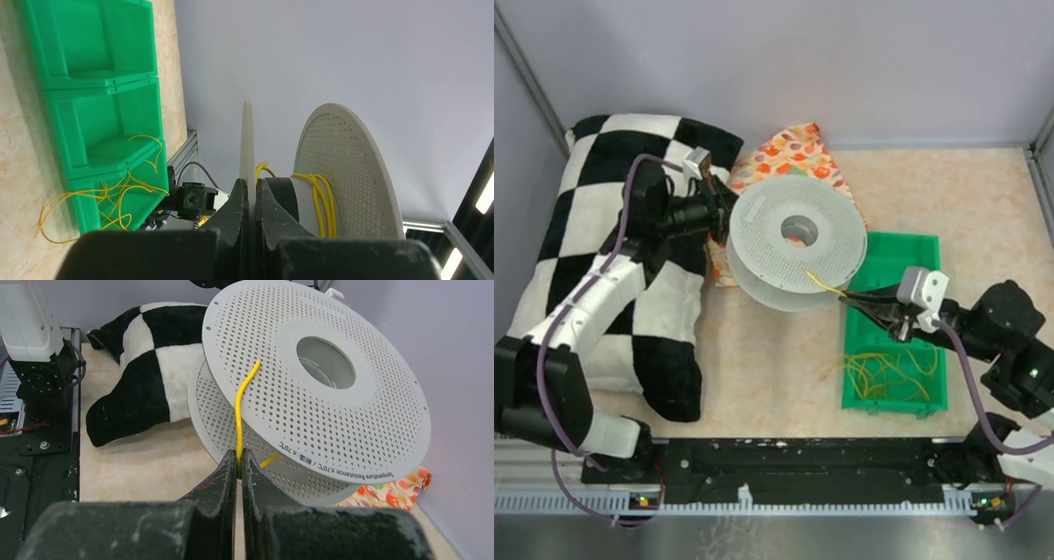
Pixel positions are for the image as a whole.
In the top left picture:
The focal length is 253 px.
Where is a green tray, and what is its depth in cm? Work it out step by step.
Location: (88, 58)
Edges: (33, 44), (153, 40)
Size in the image = sqrt((153 - 33)^2 + (44 - 40)^2) = 120 px
Actual size ≈ 17.7 cm
Distance = focal length * actual size / size in the image = 253 * 17.7 / 120 = 37.3 cm
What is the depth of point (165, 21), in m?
0.629
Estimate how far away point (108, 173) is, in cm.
36.1
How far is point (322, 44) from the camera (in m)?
0.718
